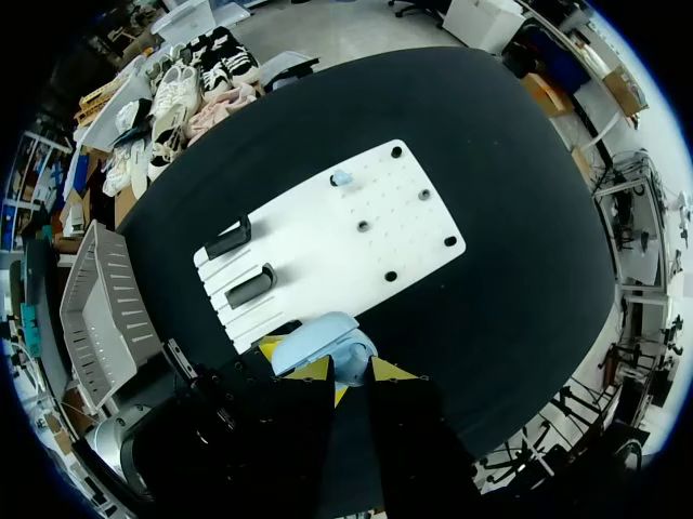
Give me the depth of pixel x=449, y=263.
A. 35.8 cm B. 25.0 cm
B
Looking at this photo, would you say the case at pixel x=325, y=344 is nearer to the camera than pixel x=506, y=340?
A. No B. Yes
B
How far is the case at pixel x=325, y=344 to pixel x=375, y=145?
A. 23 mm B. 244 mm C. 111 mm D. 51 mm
B
